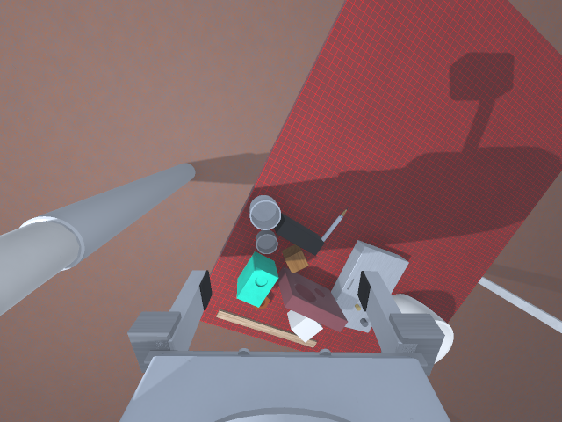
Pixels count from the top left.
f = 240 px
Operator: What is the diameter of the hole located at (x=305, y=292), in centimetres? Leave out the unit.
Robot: 4.5
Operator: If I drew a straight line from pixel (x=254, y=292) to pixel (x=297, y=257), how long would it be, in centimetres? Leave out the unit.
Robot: 9.2
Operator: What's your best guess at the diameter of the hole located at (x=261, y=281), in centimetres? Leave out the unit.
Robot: 2.1
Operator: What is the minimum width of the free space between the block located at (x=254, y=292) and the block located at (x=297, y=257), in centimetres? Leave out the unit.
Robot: 2.1
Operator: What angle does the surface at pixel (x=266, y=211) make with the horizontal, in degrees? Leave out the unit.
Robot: 0
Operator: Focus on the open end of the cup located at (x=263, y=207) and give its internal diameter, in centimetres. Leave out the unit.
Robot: 4.5
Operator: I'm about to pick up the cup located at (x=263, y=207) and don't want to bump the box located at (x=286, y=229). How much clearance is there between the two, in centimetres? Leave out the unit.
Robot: 0.7
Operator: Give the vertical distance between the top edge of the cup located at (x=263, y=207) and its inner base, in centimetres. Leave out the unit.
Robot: 3.8
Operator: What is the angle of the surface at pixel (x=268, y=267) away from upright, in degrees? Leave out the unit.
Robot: 1
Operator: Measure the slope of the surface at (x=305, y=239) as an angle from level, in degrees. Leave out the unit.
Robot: 1
